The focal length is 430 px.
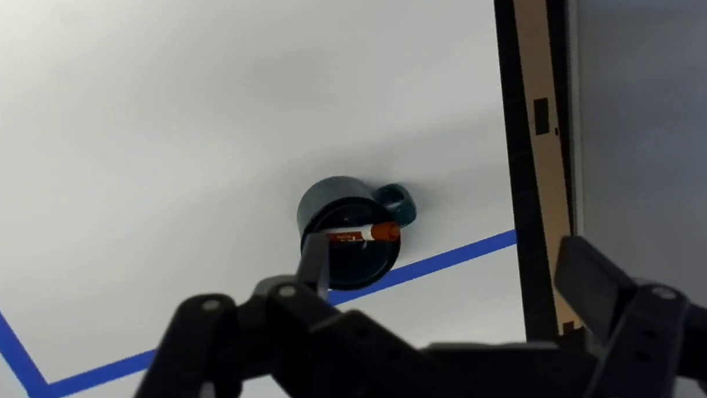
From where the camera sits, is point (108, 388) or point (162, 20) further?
point (108, 388)

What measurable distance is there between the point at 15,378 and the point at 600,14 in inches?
55.42

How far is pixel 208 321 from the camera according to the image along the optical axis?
101 mm

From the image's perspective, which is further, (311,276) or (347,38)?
(347,38)

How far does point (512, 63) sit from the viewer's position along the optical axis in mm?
1262

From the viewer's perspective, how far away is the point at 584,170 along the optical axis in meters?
1.363

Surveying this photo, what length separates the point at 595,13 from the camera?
1.143m

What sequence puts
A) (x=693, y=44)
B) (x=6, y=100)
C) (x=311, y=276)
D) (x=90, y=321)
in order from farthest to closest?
(x=693, y=44)
(x=90, y=321)
(x=6, y=100)
(x=311, y=276)

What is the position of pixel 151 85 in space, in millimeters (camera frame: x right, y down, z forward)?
(-200, -113, 426)

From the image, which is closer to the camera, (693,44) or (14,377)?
(14,377)

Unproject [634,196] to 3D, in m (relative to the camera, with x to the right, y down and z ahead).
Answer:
(0.793, -0.006, 1.192)

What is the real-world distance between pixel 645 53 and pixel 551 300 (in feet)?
3.064

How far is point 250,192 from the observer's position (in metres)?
0.483

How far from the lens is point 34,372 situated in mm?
504

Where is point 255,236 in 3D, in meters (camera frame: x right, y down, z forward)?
(-0.115, 0.045, 0.503)

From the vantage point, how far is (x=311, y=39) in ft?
1.454

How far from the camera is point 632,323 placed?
0.093 metres

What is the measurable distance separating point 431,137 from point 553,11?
990 millimetres

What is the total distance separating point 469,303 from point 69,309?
1.636 ft

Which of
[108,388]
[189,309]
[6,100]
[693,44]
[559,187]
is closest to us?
[189,309]

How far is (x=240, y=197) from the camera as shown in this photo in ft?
1.585

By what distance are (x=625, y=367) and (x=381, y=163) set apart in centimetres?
43.2

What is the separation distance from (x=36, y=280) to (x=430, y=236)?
454 millimetres
